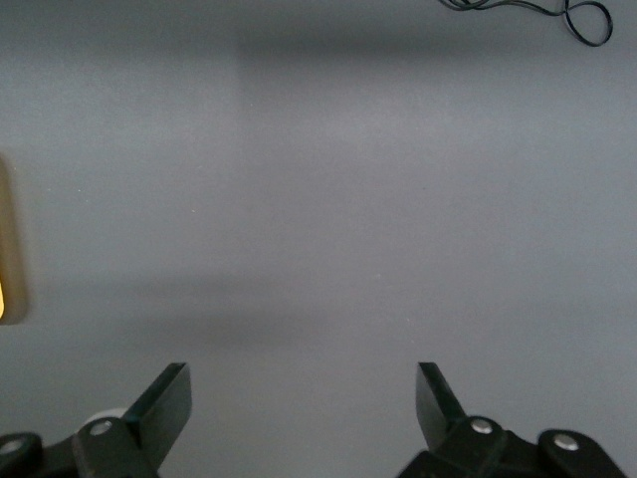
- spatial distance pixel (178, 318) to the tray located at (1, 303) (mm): 251
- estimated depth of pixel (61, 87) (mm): 526
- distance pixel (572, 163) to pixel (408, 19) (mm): 317
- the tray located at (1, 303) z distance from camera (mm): 558
